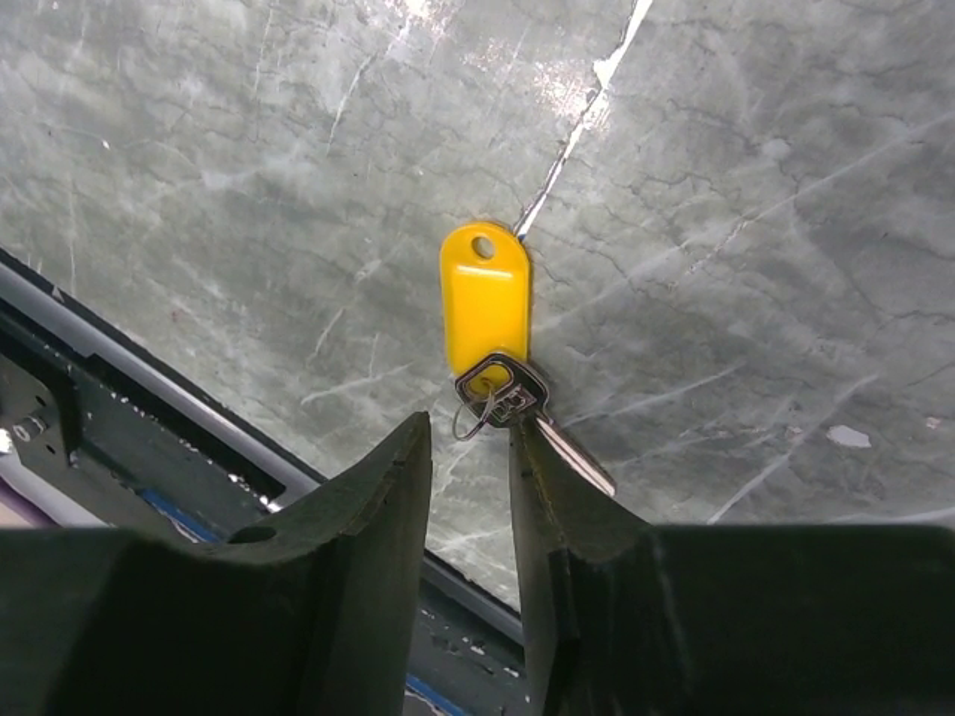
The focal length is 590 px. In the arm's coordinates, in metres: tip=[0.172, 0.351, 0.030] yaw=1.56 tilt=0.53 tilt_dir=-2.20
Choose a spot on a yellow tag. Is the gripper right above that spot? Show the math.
Yellow tag: pixel (485, 305)
Spot straight below the gripper: (483, 408)
Gap right in the image ≈ -0.001 m
Gap up in the image ≈ 0.029 m
Image right, in the arm's axes = (cos(yaw), sin(yaw)) = (cos(1.56), sin(1.56)) = (0.011, 1.000)
Image up, in the arm's axes = (-sin(yaw), cos(yaw)) = (-1.000, 0.011)
Move = gap right · image right + gap up · image up = -0.001 · (0.011, 1.000) + 0.029 · (-1.000, 0.011) = (-0.029, -0.001) m
Target = tip + move = (0.172, 0.351) + (-0.029, -0.001) = (0.143, 0.350) m
Length of the move = √((-0.029)² + (-0.001)²) = 0.029 m
Lined up (within 0.02 m)? 0.029 ≥ 0.02, so no
